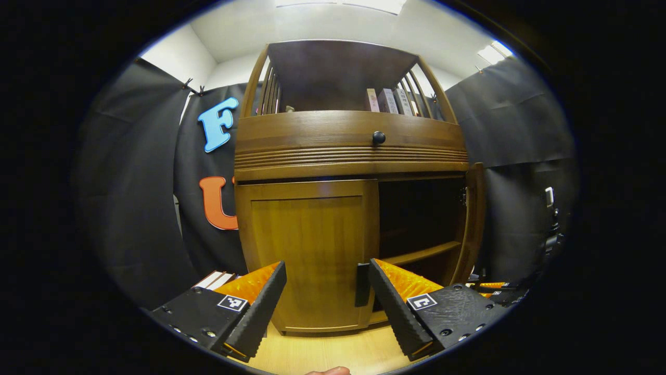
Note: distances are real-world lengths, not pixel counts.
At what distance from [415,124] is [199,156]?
2.869 feet

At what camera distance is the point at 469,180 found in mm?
311

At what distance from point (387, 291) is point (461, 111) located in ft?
4.139

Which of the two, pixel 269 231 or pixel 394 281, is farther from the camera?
pixel 269 231

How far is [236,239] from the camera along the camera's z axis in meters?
0.622

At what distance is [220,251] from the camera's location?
60.6 centimetres

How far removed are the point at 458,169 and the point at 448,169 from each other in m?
0.035

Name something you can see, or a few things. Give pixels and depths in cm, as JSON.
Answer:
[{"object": "cabinet", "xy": [348, 151], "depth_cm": 28.4}, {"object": "shelf", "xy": [421, 252], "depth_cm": 33.3}]

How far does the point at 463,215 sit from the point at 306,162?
40.8 cm

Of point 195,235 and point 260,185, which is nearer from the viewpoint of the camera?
point 260,185

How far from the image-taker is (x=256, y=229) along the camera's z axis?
0.864ft

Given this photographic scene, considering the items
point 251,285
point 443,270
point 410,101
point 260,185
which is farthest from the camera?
point 410,101

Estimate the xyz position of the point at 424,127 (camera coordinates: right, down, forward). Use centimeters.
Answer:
(20.8, -15.6, 30.8)

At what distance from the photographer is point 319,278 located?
290mm

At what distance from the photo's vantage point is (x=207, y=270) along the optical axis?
0.591 metres

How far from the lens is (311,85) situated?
59.2cm

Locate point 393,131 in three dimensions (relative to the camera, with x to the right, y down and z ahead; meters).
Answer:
(0.122, -0.130, 0.298)

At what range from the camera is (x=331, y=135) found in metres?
0.281
